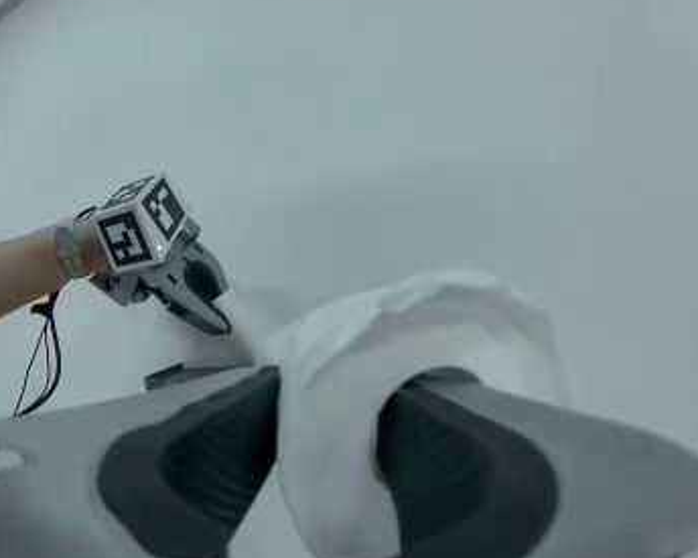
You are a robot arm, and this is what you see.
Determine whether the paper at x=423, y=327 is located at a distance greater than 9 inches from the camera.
No.
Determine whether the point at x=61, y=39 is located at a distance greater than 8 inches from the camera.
Yes.
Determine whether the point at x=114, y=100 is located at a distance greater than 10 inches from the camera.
Yes.
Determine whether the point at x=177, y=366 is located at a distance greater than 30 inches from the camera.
No.
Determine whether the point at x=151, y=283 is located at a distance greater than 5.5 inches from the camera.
Yes.
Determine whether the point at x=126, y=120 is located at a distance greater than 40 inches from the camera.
No.
